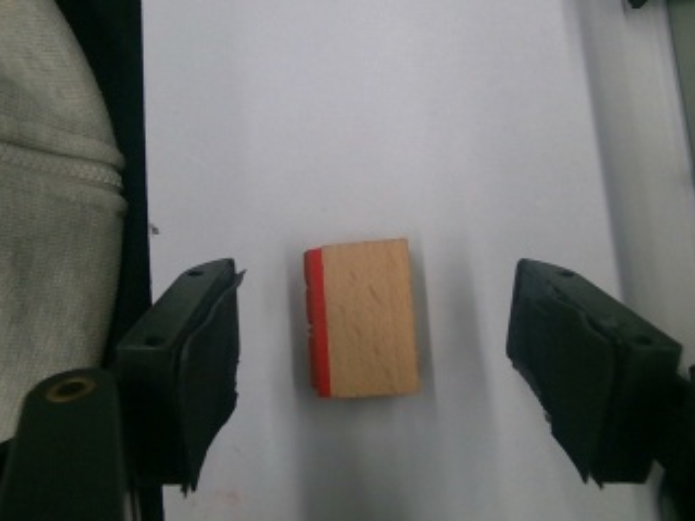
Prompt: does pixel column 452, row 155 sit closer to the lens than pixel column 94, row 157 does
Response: Yep.

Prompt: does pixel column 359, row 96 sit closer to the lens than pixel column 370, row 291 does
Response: Nope.

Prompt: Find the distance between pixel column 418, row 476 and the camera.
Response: 12.4 centimetres.

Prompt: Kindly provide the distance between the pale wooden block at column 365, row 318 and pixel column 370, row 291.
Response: 0.6 centimetres.

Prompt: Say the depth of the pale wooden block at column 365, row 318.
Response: 10.9 centimetres.

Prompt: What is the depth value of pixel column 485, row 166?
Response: 12.7 centimetres.

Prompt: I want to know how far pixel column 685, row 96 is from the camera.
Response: 12.1 centimetres.

